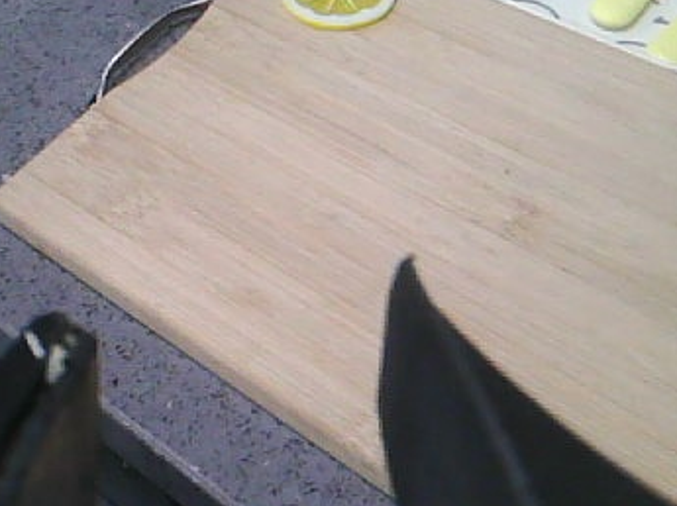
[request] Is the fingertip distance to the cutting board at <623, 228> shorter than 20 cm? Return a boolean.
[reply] false
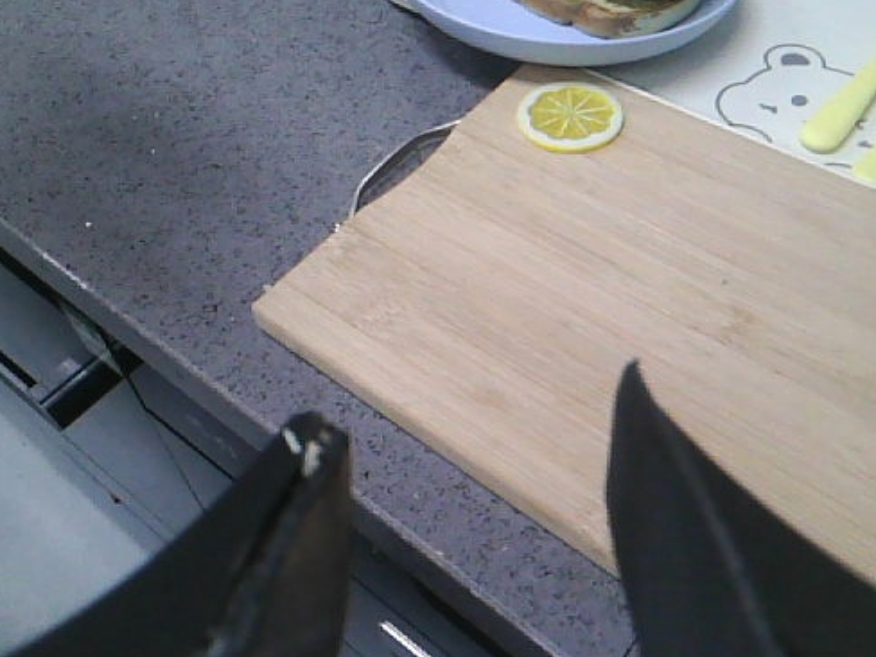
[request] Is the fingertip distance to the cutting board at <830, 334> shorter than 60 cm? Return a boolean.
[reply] true
